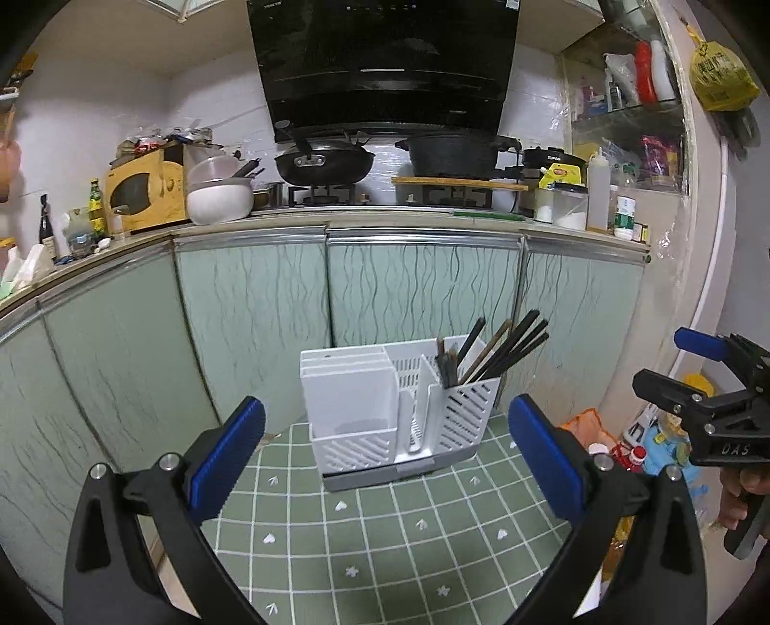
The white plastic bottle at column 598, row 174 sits 59cm from the camera.
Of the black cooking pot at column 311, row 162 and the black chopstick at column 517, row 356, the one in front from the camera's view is the black chopstick.
